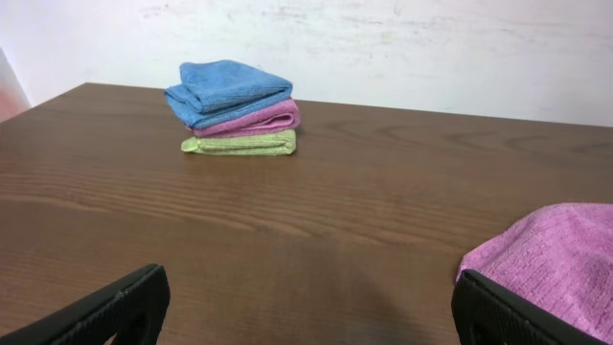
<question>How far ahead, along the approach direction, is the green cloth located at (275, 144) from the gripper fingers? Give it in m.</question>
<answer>The green cloth located at (275, 144) is 0.335 m ahead.</answer>
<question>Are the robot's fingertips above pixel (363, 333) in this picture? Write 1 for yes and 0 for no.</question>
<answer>1.</answer>
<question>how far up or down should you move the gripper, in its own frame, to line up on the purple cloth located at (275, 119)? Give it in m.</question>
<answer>The up/down move of the end effector in its own frame that lines it up with the purple cloth located at (275, 119) is 0.057 m down.</answer>
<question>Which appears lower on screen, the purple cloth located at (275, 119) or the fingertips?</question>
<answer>The fingertips are lower in the photo.</answer>
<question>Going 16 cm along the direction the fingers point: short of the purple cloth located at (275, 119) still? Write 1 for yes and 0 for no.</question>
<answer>1</answer>
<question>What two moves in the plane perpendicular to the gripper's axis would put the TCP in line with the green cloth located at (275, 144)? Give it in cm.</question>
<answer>The in-plane displacement from the gripper axis to the green cloth located at (275, 144) amounts to 4.7 cm to the left and 8.2 cm down.</answer>
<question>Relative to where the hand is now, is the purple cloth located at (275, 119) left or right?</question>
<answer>Left, I think.</answer>
